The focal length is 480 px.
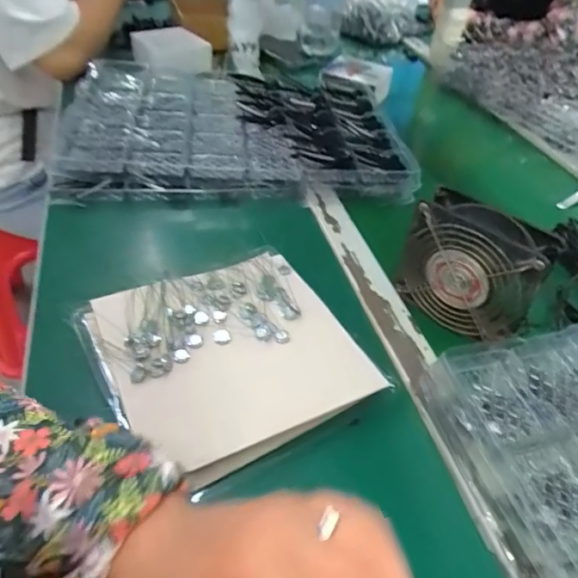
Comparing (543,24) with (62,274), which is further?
(543,24)

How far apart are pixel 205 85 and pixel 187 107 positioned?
0.116 meters

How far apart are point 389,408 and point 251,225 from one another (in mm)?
326

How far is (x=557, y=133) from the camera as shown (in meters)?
0.824

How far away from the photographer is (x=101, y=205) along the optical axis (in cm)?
56.2

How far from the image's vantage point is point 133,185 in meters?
0.574

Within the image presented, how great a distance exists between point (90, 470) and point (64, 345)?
0.319 m

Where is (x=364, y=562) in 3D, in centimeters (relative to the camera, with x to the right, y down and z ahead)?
(3.0, 11.0, 19.5)

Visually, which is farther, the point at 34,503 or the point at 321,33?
the point at 321,33

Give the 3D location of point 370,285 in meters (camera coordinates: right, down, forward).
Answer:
(0.085, -0.003, 0.504)

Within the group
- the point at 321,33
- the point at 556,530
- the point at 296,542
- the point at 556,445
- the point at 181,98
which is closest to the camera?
the point at 296,542

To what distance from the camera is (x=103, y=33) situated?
116.8 centimetres

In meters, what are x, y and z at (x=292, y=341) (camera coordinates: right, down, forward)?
(0.003, 0.044, 0.411)

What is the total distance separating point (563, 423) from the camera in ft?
1.172

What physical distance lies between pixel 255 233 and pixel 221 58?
567mm

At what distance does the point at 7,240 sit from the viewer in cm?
103.0

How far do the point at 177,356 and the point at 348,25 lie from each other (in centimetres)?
118.2

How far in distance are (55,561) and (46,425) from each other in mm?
78

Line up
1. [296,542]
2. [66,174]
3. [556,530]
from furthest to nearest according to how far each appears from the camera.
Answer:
[66,174]
[556,530]
[296,542]

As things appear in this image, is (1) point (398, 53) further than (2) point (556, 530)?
Yes

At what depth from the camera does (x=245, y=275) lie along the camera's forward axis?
0.463 metres

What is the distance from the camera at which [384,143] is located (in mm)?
693

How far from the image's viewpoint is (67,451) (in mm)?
258
